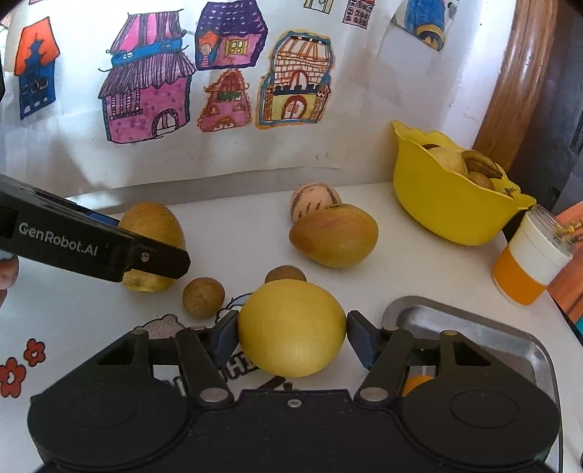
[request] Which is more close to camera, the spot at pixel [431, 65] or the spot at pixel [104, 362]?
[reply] spot at pixel [104, 362]
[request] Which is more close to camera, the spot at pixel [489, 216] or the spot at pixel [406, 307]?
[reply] spot at pixel [406, 307]
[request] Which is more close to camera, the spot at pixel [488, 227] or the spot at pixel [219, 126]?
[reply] spot at pixel [219, 126]
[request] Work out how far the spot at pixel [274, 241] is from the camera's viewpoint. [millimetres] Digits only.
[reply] 239
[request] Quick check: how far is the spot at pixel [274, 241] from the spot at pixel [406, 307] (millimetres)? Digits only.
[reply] 124
